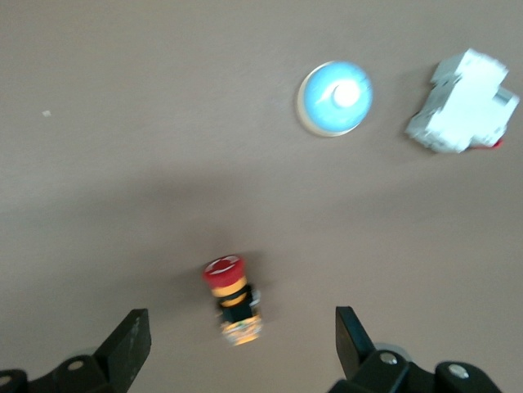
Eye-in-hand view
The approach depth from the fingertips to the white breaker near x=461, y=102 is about 4.8 in.
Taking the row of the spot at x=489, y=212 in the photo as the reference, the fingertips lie below it.
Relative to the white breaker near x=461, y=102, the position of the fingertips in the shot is lower.
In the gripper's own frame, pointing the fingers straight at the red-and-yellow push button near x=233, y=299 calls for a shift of 0.6 in to the left and 1.8 in down.
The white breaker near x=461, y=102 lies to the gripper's right.
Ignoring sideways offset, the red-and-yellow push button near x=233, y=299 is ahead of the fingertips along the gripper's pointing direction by 4.7 in.
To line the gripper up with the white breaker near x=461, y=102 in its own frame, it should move 7.2 in to the right and 5.1 in up.
